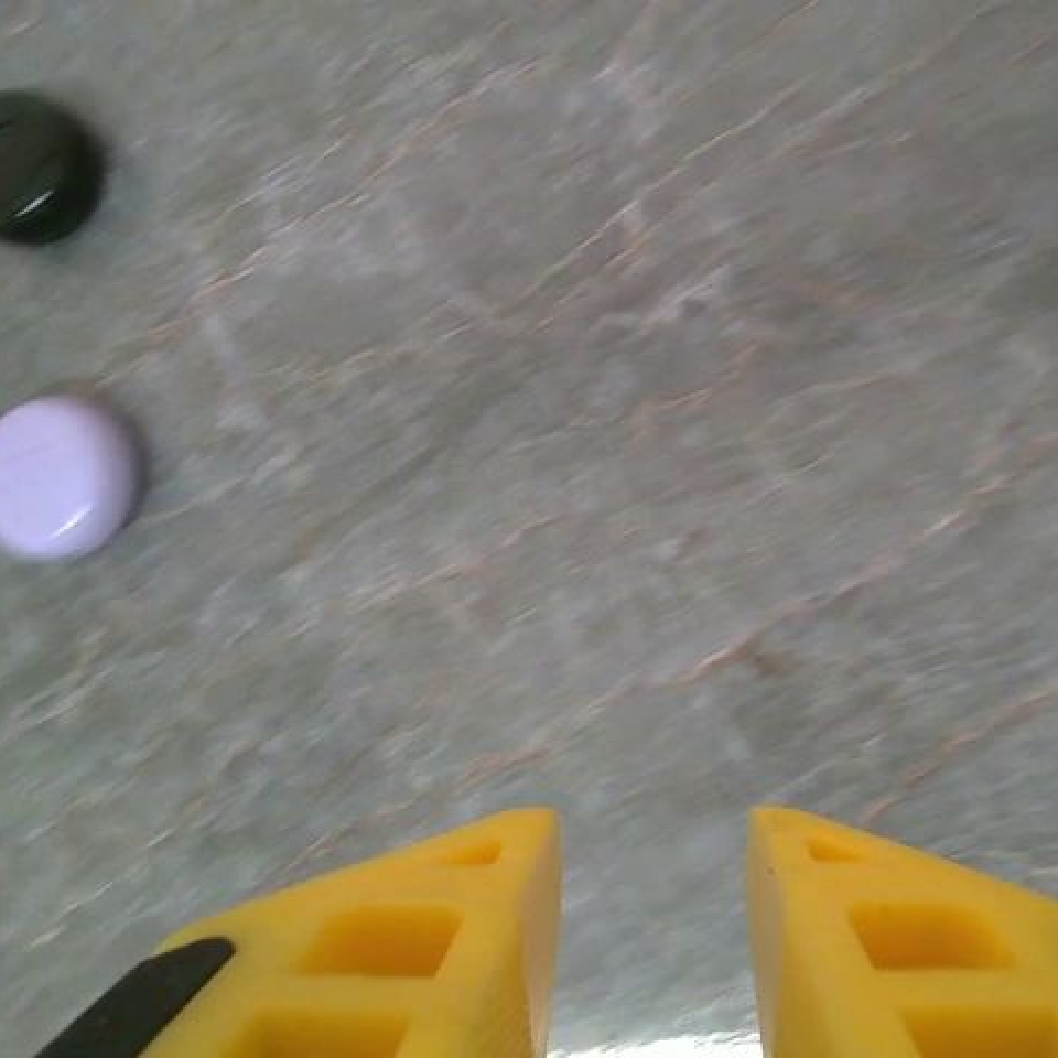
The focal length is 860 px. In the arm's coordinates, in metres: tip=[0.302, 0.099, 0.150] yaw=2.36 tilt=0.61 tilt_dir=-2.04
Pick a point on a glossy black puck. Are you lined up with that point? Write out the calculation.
Glossy black puck: pixel (20, 159)
Going straight down, the gripper lands at: (763, 717)
Error right in the picture ~ -0.225 m
Error up in the picture ~ 0.168 m
Picture right, in the arm's axes = (cos(yaw), sin(yaw)) = (cos(2.36), sin(2.36)) = (-0.710, 0.704)
Picture up, in the arm's axes = (-sin(yaw), cos(yaw)) = (-0.704, -0.710)
Move = error right * picture right + error up * picture up = -0.225 * (-0.710, 0.704) + 0.168 * (-0.704, -0.710) = (0.041, -0.278) m
Target = tip + move = (0.302, 0.099) + (0.041, -0.278) = (0.343, -0.179) m
Distance to move = sqrt(0.041**2 + (-0.278)**2) = 0.281 m
Lined up (within 0.02 m)? 0.281 >= 0.02, so no
